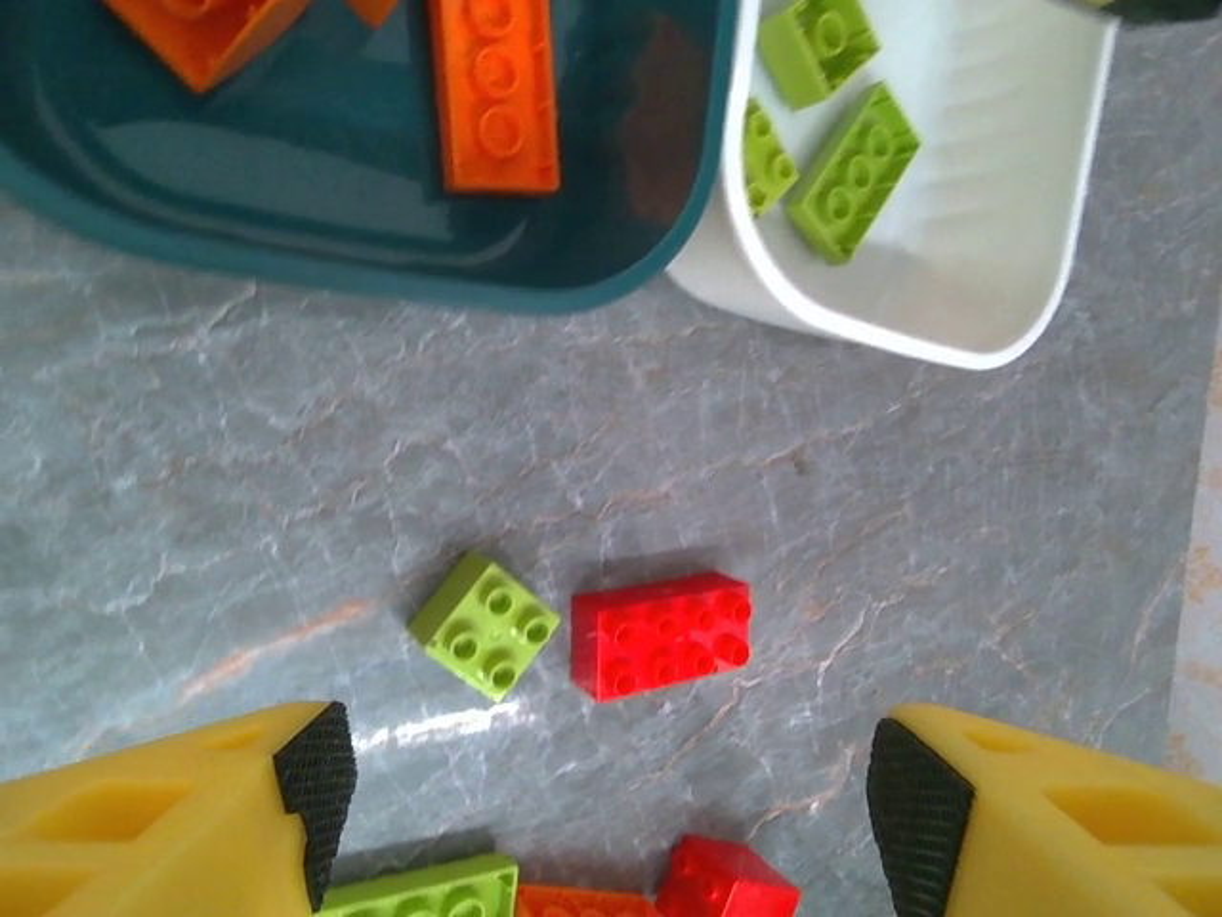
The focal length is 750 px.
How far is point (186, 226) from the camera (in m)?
0.182
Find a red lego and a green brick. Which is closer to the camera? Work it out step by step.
Red lego: pixel (642, 639), depth ≈ 25.0 cm
Green brick: pixel (482, 625), depth ≈ 22.0 cm
Compare the depths: 22.0 < 25.0
Closer: green brick
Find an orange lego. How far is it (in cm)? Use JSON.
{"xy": [489, 42], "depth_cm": 20.7}
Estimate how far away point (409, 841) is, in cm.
23.7
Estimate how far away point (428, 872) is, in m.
0.235
